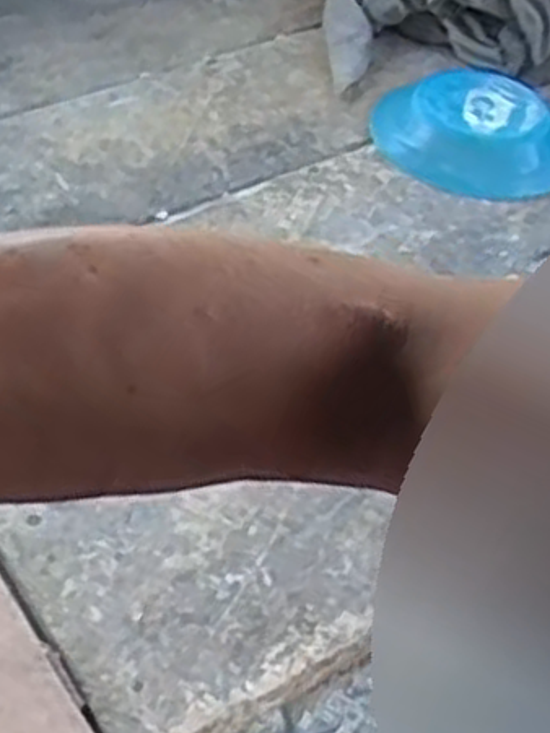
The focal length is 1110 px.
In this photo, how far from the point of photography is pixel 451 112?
2.800ft

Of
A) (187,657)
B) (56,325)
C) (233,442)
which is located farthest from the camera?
(187,657)

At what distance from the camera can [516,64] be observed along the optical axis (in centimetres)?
94.8

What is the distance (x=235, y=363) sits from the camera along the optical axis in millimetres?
295

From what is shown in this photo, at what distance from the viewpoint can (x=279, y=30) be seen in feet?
3.218

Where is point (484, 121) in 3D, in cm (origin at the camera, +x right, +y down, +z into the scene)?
(16.3, -19.2, 85.3)

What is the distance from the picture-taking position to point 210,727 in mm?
532

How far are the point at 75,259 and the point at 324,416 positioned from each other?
82mm

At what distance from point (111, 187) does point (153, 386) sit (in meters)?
0.545

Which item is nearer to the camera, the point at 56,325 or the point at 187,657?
the point at 56,325

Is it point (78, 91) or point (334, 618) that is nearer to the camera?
point (334, 618)

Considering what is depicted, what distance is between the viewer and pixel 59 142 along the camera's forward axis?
2.740 feet

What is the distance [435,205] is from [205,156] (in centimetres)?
17.9

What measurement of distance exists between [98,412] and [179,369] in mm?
24

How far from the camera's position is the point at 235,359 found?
0.966 ft

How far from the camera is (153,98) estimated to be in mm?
889

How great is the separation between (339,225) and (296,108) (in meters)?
0.151

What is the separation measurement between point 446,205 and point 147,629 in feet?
1.353

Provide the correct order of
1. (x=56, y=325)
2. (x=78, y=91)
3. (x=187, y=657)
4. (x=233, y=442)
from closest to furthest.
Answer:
(x=56, y=325)
(x=233, y=442)
(x=187, y=657)
(x=78, y=91)

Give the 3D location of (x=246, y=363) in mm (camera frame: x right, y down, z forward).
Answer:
(-8, -1, 295)

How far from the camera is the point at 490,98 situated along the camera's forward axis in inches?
34.00

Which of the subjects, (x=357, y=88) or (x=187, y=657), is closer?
(x=187, y=657)

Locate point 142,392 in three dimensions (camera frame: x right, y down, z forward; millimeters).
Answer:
(-35, 7, 291)
